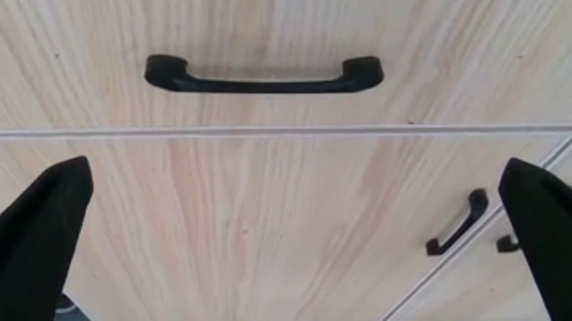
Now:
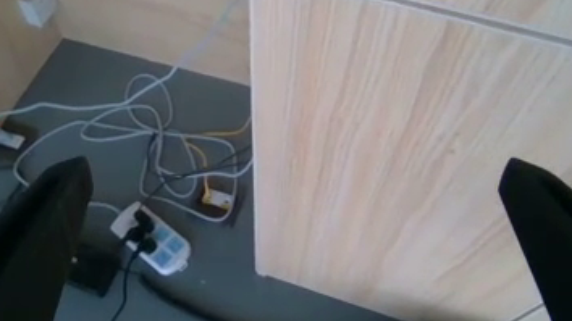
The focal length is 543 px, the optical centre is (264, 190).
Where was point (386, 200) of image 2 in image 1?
[209, 278]
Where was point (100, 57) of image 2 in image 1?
out of view
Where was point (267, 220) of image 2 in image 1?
[104, 319]
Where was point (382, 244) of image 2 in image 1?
[228, 307]
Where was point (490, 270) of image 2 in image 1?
[338, 299]
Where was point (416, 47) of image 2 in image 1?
[151, 165]
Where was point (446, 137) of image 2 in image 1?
[232, 223]
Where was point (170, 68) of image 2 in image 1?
out of view
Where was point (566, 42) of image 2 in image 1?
[296, 131]
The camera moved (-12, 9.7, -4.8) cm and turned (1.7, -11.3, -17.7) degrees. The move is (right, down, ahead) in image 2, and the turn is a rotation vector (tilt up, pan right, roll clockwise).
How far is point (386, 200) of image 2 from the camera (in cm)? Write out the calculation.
Same point in image 1: (209, 278)
Lens distortion: small
With the camera's turn undone = (209, 278) rotated by (-1.7, 11.3, 17.7) degrees = (288, 289)
Disparity in x = 288 - 386 = -98 px
Pixels from centre = 288 - 264 = 24 px
Depth = (focal length * move right - pixels from centre * move ahead) / disparity = (543 * (-12) - 24 * (-4.8)) / (-98) = (-6516 - (-115.2)) / (-98) = -6400.8 / (-98) = 65.3 cm
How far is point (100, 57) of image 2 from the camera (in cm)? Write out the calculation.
Same point in image 1: out of view, so can't triangulate
Depth ≈ 124.3 cm
